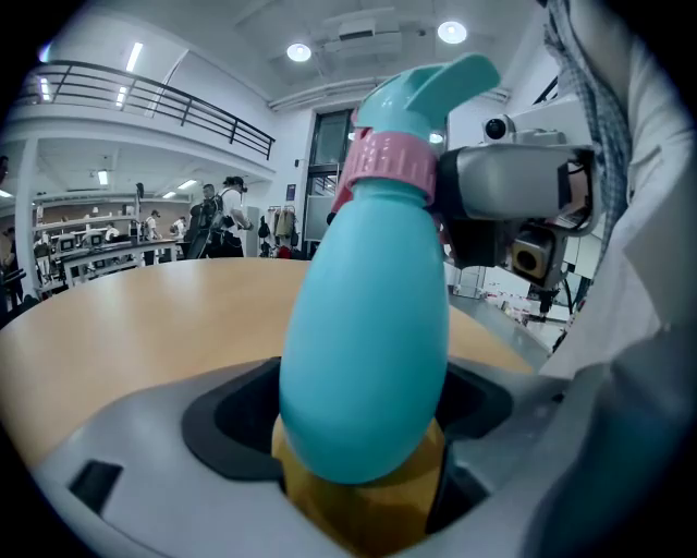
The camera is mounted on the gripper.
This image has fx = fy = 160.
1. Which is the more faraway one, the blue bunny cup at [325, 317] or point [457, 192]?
not in frame
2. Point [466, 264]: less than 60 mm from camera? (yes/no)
no
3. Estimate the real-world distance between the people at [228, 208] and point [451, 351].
1666 mm
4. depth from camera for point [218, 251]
1369 mm
